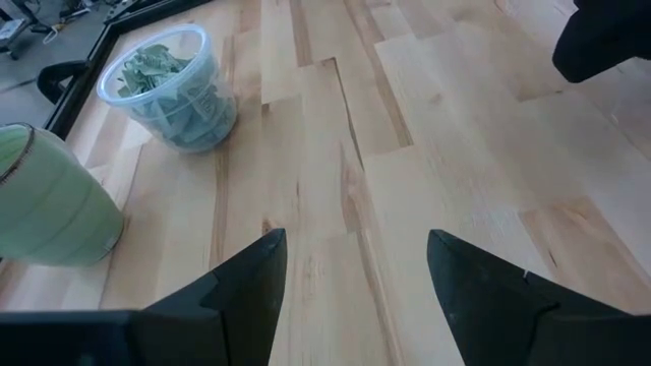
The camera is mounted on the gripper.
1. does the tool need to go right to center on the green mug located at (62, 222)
no
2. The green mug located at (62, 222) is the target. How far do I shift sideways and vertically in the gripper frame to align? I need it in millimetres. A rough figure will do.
204mm to the left; 50mm down
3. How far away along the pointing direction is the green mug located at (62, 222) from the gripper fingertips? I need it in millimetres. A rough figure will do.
116mm
